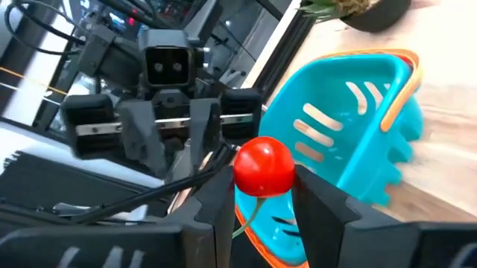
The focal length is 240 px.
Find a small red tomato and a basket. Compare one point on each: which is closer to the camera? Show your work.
Small red tomato: at (264, 164), depth ≈ 9.3 cm
Basket: at (343, 115), depth ≈ 34.4 cm
Depths: 9.3 < 34.4
Answer: small red tomato
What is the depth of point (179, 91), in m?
0.233
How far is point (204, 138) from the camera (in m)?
0.217
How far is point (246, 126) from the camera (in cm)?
27.4
